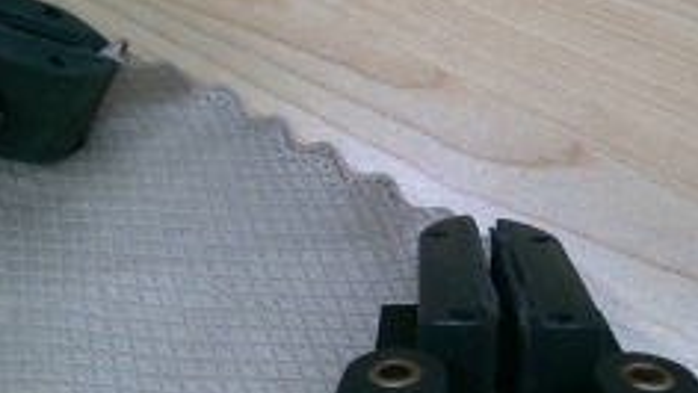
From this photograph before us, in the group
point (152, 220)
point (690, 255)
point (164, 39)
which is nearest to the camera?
point (690, 255)

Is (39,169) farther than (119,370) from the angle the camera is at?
Yes

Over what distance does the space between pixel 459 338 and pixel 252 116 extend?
0.083 meters

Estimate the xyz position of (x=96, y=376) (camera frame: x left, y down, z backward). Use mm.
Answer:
(43, 32, -115)

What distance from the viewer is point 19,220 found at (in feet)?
0.441

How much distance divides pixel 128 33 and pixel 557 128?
9.9cm

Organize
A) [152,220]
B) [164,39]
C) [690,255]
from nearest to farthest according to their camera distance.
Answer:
[690,255] < [152,220] < [164,39]

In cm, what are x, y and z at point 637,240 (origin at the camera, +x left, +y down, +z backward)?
(-5.3, 0.8, -11.3)

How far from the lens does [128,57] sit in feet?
0.504

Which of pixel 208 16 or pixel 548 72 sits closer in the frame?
pixel 548 72

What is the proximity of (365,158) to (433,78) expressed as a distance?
0.024 m

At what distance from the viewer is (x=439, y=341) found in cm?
7.1

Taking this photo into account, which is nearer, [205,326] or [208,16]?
[205,326]

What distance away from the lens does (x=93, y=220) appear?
13.2cm

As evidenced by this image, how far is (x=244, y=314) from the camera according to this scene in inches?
4.60

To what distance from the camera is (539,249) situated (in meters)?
0.085

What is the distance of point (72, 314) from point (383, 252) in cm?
5.8

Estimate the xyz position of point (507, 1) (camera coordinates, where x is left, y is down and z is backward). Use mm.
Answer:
(-36, -44, -148)

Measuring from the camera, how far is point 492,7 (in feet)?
0.483

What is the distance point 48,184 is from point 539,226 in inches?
3.84

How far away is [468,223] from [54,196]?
0.086 meters

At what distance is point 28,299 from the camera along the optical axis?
0.125 m

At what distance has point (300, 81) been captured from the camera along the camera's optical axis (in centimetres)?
14.3
